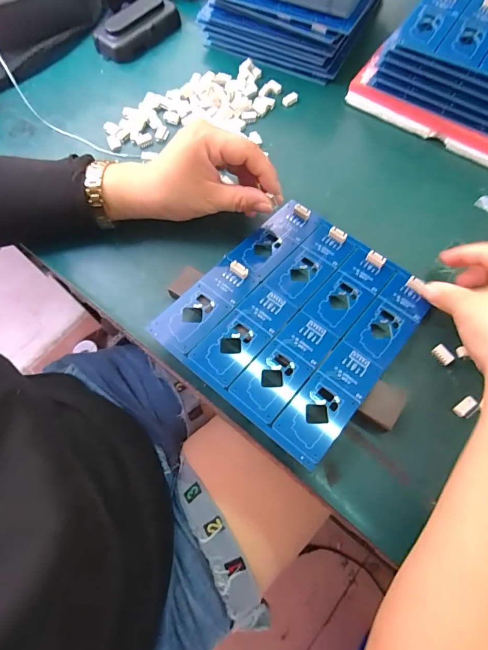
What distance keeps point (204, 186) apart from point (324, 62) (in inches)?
9.49

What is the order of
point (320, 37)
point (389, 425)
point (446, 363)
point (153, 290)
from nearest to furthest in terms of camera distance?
point (389, 425) → point (446, 363) → point (153, 290) → point (320, 37)

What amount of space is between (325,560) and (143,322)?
3.132ft

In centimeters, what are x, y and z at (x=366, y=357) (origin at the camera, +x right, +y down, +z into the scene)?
(9.4, 2.5, 29.5)

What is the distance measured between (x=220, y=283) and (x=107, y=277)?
0.108 m

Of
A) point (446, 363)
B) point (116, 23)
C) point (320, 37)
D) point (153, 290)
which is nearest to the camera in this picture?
point (446, 363)

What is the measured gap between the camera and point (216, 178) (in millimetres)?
313

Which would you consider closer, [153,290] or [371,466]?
[371,466]

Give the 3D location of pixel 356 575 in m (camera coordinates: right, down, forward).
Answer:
(0.278, 0.619, 0.952)

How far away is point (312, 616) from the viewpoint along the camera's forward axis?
92.4 cm

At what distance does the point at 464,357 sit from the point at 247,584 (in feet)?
0.906

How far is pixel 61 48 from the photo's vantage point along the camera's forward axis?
0.473 metres

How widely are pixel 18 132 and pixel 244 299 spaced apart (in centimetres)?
33.2

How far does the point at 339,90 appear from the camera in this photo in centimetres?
43.4

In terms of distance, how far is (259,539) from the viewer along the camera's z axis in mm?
360

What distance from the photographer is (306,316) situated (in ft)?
1.024

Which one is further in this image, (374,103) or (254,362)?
(374,103)

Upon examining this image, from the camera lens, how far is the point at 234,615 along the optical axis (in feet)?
1.180

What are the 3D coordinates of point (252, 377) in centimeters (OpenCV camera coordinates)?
(0.6, 3.9, 28.5)

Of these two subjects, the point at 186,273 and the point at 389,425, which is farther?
the point at 186,273

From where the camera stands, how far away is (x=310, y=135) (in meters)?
0.429

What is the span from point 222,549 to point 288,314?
220 millimetres

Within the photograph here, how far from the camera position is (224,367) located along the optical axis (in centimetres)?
28.7
